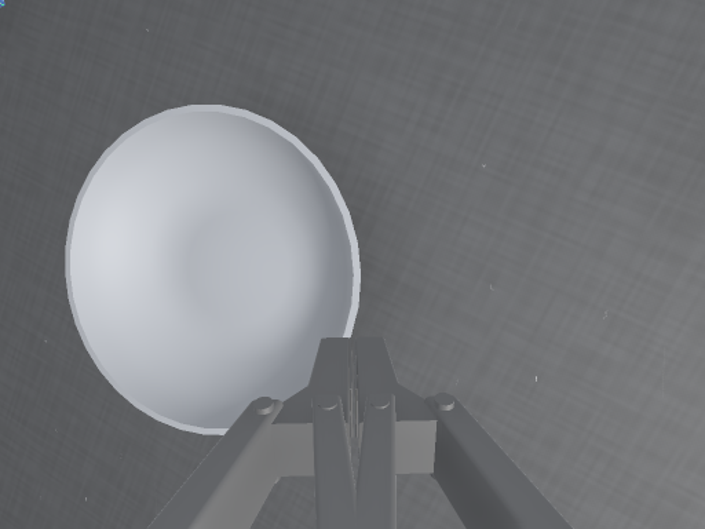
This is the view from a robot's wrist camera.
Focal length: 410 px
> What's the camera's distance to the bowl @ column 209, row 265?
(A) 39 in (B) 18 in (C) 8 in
C
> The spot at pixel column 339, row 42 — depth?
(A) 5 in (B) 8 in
B
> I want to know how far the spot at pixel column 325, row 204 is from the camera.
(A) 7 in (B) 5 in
A
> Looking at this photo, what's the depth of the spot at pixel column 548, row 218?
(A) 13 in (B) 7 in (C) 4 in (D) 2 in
B
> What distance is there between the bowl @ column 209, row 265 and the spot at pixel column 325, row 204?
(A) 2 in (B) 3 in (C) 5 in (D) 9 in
B
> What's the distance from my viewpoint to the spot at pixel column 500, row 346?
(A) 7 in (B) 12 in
A
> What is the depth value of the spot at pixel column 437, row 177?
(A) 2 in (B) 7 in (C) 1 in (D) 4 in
B
